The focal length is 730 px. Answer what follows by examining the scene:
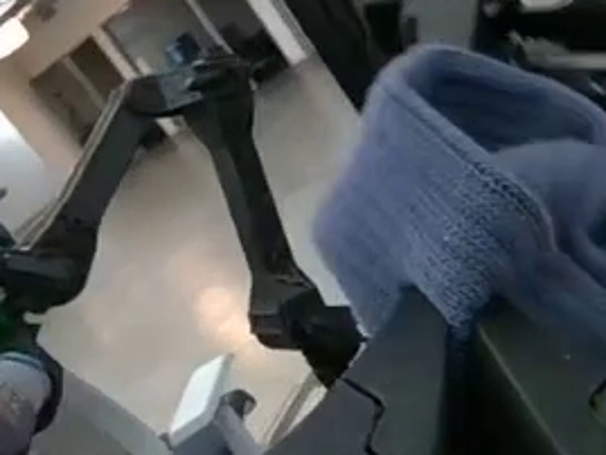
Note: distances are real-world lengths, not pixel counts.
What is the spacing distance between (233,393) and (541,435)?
1.582m

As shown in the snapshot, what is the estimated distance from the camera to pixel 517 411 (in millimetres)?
68

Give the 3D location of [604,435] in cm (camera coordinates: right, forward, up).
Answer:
(2.6, 6.0, -1.8)

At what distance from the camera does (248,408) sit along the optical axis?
1.665 m

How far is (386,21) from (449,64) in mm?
122

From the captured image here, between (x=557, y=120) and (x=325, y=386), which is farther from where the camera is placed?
(x=325, y=386)

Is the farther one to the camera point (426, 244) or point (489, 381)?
point (426, 244)

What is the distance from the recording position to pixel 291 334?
0.760 m

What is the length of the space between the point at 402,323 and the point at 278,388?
2824 millimetres

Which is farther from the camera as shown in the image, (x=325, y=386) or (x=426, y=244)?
(x=325, y=386)

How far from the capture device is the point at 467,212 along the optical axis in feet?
0.318

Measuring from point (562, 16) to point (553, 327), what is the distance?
0.125 meters

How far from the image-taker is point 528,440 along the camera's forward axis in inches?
2.58

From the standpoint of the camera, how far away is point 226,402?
149.5 cm

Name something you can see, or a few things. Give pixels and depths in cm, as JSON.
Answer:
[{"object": "blue-grey cloth", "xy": [496, 271], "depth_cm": 9.6}]

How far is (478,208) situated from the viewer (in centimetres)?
9.6

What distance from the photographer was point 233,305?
3.816 meters

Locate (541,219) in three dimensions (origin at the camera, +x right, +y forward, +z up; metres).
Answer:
(0.033, 0.096, 0.001)
